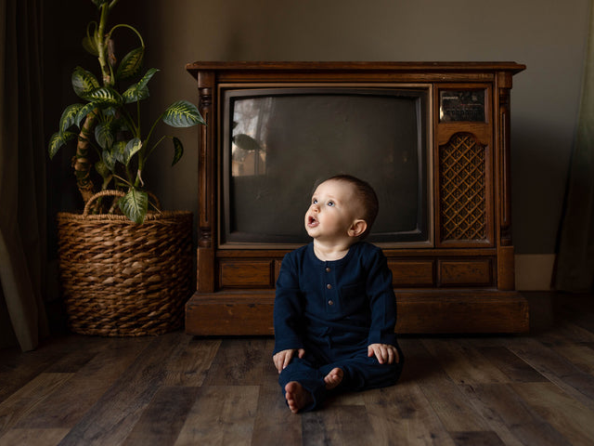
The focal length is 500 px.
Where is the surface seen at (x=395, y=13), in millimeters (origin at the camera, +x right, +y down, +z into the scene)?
(450, -953, 2288)

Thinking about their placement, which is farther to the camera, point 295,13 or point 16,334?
point 295,13

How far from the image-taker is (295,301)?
136 cm

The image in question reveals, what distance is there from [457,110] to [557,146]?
3.10ft

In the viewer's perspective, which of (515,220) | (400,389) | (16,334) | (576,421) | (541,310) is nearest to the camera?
(576,421)

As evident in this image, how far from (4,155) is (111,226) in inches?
14.6

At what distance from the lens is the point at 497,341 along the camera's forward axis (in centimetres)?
162

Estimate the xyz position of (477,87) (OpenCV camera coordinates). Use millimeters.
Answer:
(609, -455, 1690)

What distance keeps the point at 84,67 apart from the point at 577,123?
88.7 inches

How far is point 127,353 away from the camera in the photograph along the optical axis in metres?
1.51

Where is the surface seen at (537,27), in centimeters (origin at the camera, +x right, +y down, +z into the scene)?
(111, -90, 230)

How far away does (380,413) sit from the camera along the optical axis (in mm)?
1067

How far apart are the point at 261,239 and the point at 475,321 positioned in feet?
2.49

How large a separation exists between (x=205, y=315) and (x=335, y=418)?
72 centimetres

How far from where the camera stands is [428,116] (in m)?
1.69

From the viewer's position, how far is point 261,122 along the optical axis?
1688 millimetres

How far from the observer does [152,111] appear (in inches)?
90.5

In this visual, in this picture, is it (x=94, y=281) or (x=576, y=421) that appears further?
(x=94, y=281)

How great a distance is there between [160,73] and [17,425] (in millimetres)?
1675

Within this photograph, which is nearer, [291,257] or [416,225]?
[291,257]

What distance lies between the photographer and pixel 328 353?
4.33ft

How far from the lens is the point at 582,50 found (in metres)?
2.31

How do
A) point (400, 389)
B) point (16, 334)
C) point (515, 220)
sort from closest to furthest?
point (400, 389), point (16, 334), point (515, 220)
